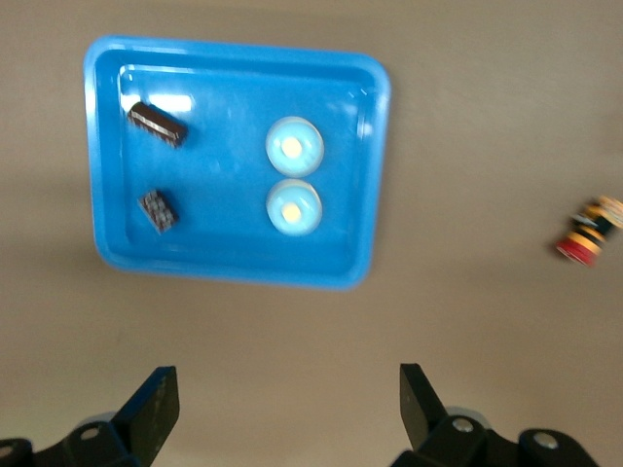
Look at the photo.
The real-world width of the tray at pixel 228,91 is close to 33.0 cm.
